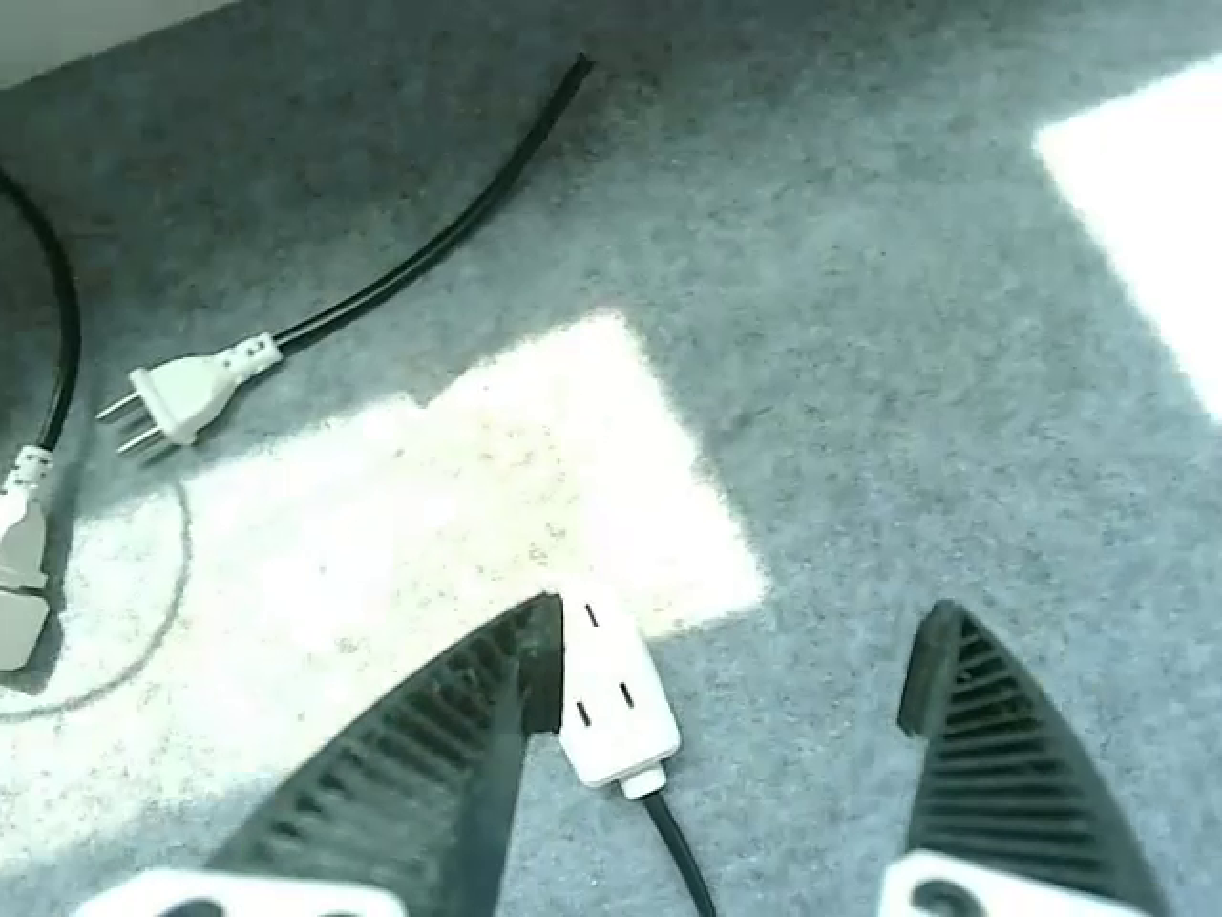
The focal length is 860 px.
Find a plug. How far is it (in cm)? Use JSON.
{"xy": [172, 398], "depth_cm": 24.4}
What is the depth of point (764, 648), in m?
0.240
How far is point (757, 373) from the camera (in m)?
0.253
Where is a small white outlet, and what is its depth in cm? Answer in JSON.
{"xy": [615, 696], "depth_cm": 22.5}
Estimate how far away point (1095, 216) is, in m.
0.259
